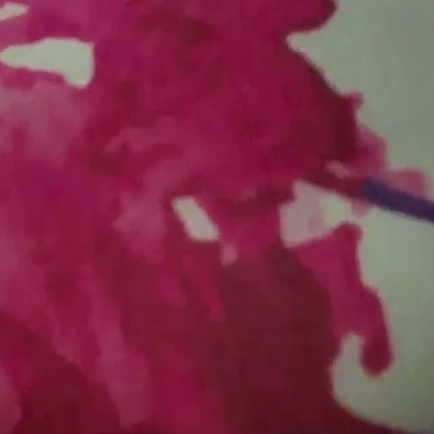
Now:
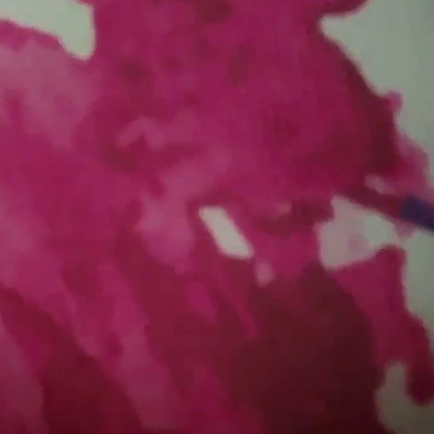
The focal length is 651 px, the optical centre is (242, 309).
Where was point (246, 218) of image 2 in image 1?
moved
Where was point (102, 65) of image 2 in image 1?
moved
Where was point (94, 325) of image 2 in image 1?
moved
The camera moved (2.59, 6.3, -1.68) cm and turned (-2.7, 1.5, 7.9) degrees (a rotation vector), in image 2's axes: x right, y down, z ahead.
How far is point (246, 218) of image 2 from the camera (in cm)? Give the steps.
Match in image 1: it moved, so can't triangulate
Depth ≈ 6.4 cm
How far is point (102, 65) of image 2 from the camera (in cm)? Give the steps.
Match in image 1: it moved, so can't triangulate
Depth ≈ 7.2 cm
